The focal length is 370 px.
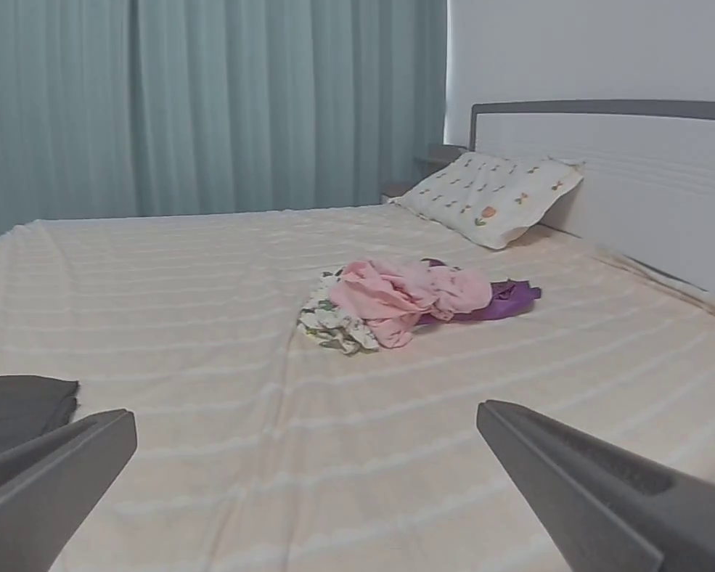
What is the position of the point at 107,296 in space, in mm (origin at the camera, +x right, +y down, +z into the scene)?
(-539, 38, 712)

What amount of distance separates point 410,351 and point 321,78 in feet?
4.974

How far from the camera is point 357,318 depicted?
63.5cm

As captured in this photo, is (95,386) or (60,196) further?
(60,196)

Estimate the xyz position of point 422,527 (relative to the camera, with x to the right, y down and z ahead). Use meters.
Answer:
(0.067, 0.230, 0.337)

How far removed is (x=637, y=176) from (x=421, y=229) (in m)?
0.673

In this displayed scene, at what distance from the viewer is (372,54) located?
1657mm

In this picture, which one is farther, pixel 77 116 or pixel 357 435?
pixel 77 116

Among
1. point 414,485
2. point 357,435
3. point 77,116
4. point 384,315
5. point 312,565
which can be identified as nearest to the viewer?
point 312,565

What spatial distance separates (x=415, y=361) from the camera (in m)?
0.598

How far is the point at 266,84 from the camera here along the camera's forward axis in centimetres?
157.4

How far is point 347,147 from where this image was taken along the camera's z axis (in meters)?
1.817

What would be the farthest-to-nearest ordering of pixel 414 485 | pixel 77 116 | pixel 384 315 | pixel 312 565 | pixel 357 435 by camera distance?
pixel 77 116 > pixel 384 315 > pixel 357 435 > pixel 414 485 > pixel 312 565

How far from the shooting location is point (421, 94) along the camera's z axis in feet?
5.976

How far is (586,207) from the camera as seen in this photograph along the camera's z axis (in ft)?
3.576

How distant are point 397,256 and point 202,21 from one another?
1.429 metres

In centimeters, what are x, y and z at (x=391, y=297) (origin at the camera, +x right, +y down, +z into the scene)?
(5.6, 1.9, 62.8)

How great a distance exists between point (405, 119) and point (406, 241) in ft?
3.365

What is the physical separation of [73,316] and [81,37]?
1.541m

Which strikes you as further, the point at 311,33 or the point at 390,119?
the point at 390,119

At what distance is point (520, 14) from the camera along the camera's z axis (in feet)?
3.936

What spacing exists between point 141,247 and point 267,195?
87.2cm

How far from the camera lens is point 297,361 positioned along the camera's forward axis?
571 mm
